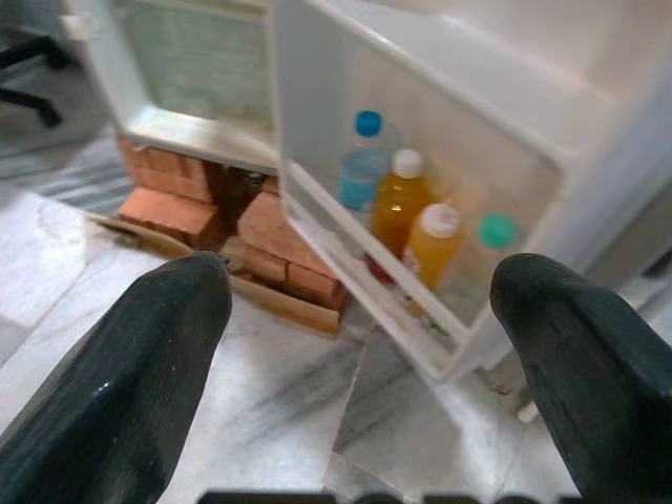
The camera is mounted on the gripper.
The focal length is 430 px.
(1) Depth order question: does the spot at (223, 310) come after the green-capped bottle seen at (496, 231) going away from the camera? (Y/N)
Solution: N
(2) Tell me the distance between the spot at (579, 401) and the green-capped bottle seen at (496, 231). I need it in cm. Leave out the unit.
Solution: 35.0
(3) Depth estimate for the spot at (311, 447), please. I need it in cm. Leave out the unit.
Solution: 73.6
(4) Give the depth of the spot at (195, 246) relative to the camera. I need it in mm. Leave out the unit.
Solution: 942
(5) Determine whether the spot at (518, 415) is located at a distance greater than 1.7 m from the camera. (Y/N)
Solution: N
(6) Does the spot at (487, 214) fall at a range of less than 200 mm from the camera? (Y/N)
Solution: N
